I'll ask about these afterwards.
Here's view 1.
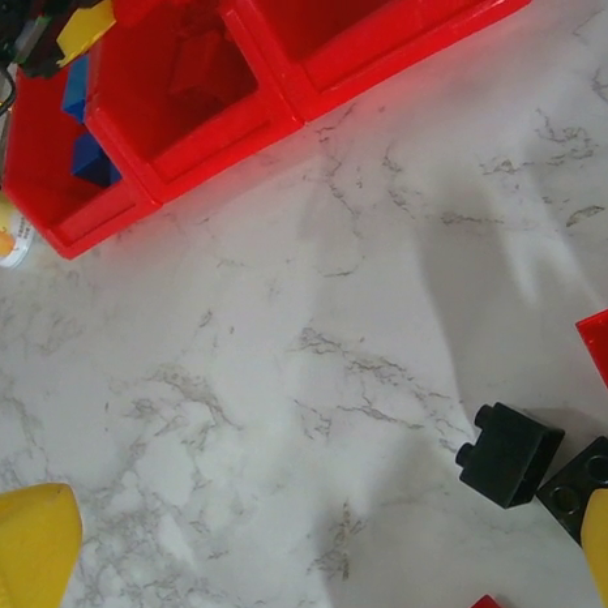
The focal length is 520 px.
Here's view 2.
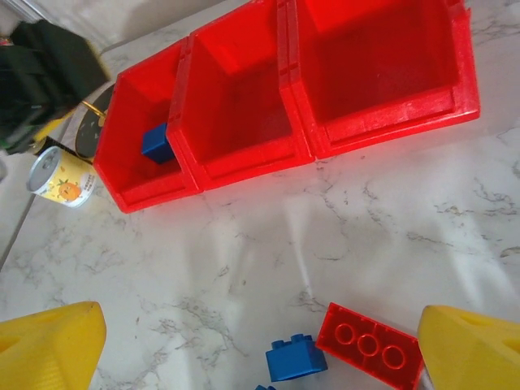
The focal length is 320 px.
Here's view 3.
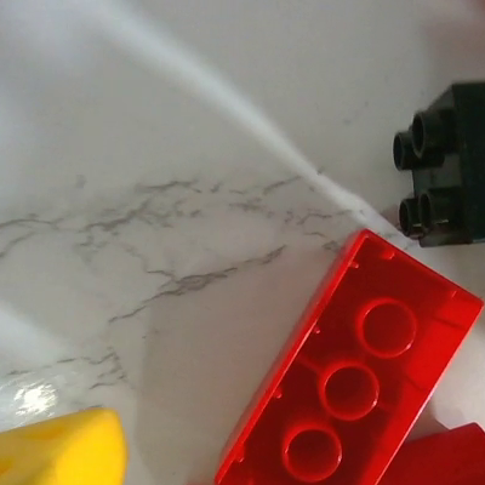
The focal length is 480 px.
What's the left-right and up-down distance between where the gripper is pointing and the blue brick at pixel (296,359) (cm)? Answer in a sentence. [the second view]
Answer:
That's 2 centimetres to the right and 12 centimetres down.
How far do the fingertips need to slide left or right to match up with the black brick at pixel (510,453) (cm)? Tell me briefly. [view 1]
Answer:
Close to 6 centimetres to the right.
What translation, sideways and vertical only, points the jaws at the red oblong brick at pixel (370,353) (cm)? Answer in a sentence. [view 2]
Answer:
Go 7 centimetres to the right and 10 centimetres down.
